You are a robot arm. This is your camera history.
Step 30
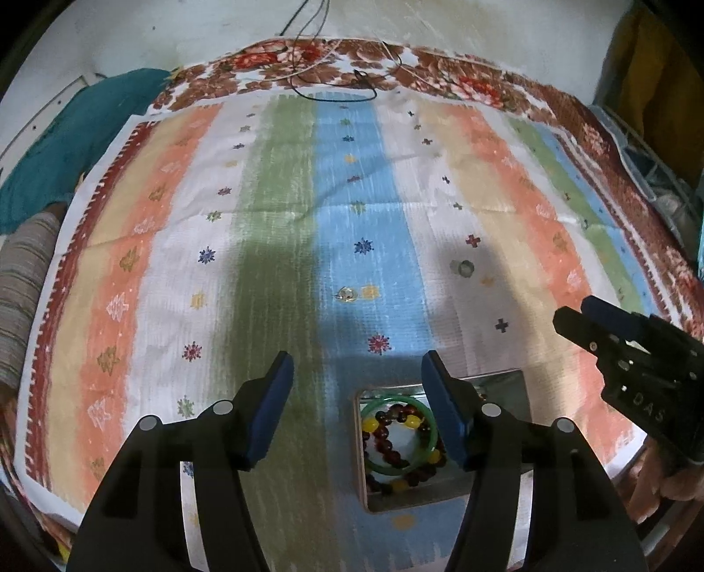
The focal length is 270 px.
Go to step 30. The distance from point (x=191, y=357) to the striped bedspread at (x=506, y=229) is 42.7 centimetres.
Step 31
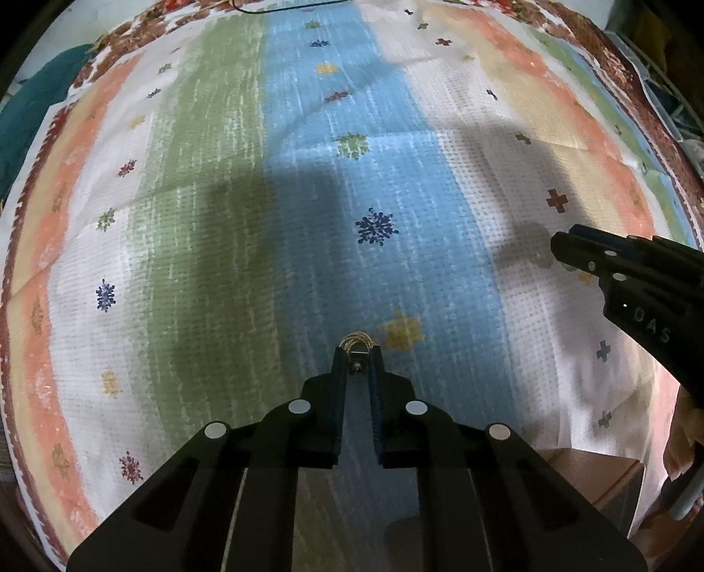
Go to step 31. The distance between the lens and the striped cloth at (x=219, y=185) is 14.7 centimetres.
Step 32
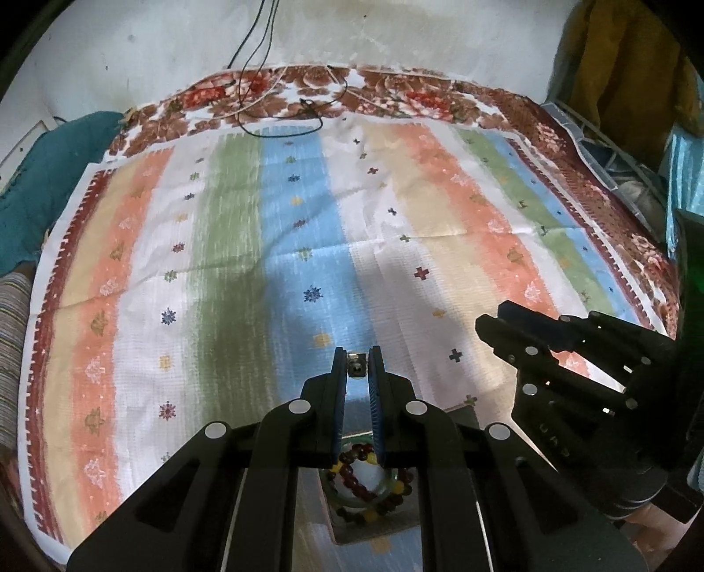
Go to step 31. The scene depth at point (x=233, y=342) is 12.5 centimetres.
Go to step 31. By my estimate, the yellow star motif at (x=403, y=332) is 13.3 centimetres from the camera.
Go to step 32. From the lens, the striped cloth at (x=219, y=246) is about 33.9 centimetres away.
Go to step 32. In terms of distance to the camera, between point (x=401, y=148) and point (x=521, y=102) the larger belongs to point (x=521, y=102).
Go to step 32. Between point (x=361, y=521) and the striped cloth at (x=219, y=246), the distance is 37.4 centimetres.
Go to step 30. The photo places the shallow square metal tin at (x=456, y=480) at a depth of 18.9 centimetres.
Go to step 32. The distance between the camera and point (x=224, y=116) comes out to 53.3 centimetres.
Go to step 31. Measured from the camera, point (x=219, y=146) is 15.4 centimetres away.
